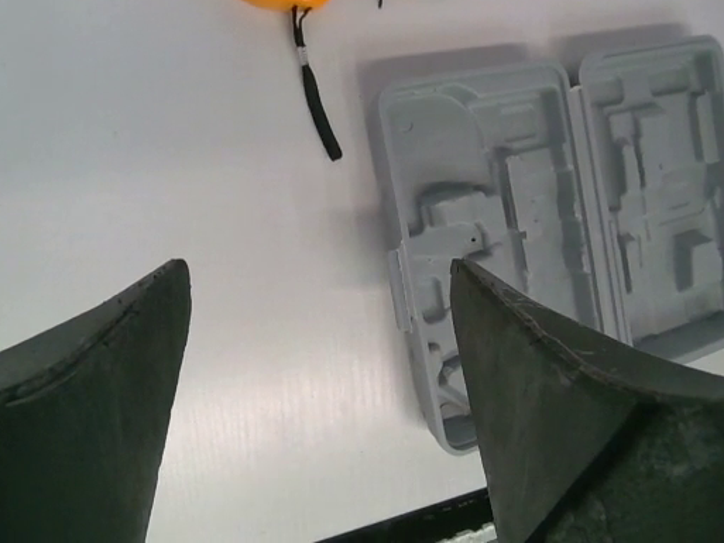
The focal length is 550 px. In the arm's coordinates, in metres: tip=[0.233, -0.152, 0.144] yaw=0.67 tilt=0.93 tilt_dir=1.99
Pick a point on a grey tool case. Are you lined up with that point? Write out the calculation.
Grey tool case: at (594, 193)
Going straight down, the gripper lands at: (238, 246)
Error right in the picture ≈ 0.207 m
Error up in the picture ≈ 0.028 m
Picture right, in the arm's axes = (cos(yaw), sin(yaw)) = (cos(0.67), sin(0.67)) = (0.784, 0.621)
Picture up, in the arm's axes = (-sin(yaw), cos(yaw)) = (-0.621, 0.784)
Move = error right × picture right + error up × picture up = 0.207 × (0.784, 0.621) + 0.028 × (-0.621, 0.784) = (0.145, 0.150) m
Target = tip + move = (0.233, -0.152) + (0.145, 0.150) = (0.378, -0.002) m
Distance to move = √(0.145² + 0.150²) = 0.209 m
Lined up (within 0.02 m)? 0.209 ≥ 0.02, so no
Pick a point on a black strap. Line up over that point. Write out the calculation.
Black strap: at (312, 92)
Going straight down, the gripper lands at: (238, 246)
Error right in the picture ≈ 0.038 m
Error up in the picture ≈ 0.080 m
Picture right, in the arm's axes = (cos(yaw), sin(yaw)) = (cos(0.67), sin(0.67)) = (0.784, 0.621)
Picture up, in the arm's axes = (-sin(yaw), cos(yaw)) = (-0.621, 0.784)
Move = error right × picture right + error up × picture up = 0.038 × (0.784, 0.621) + 0.080 × (-0.621, 0.784) = (-0.020, 0.086) m
Target = tip + move = (0.233, -0.152) + (-0.020, 0.086) = (0.213, -0.066) m
Distance to move = √((-0.020)² + 0.086²) = 0.088 m
Lined up before moving (within 0.02 m)? 0.088 ≥ 0.02, so no
